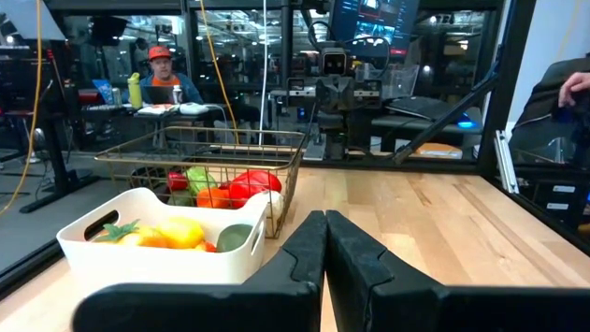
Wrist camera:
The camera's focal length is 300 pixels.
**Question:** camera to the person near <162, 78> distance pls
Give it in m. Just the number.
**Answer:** 2.18

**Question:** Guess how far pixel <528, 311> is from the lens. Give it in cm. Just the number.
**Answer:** 3

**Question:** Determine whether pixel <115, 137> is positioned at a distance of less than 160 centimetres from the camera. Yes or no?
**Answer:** no

